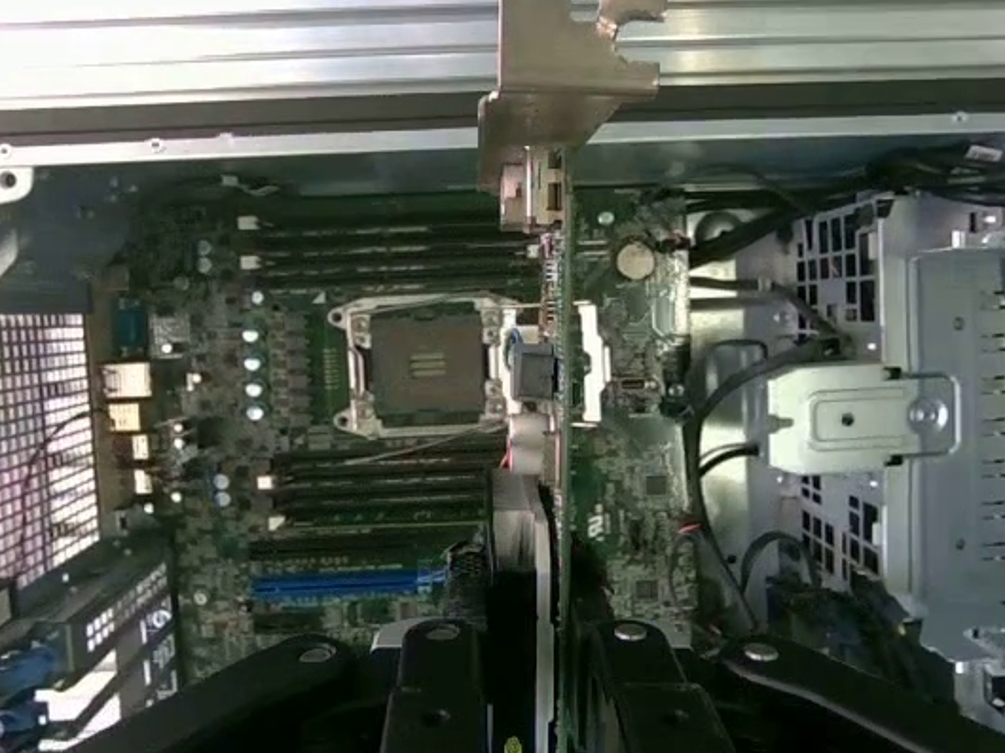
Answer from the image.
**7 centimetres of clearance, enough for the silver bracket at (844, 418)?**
yes

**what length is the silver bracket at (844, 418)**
approximately 8.3 centimetres

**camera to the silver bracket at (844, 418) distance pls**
approximately 33.3 centimetres

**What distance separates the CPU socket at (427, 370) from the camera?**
approximately 40.0 centimetres

